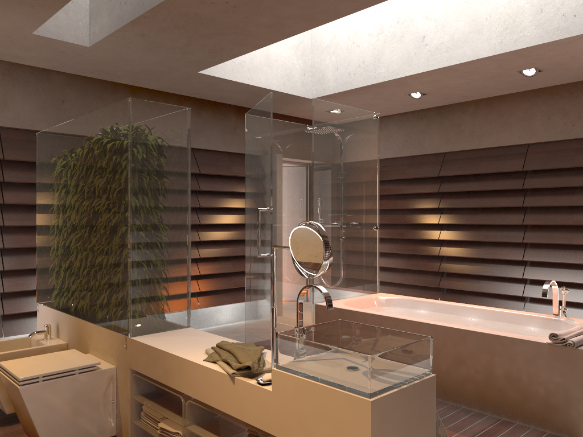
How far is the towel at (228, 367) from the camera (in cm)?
210.8
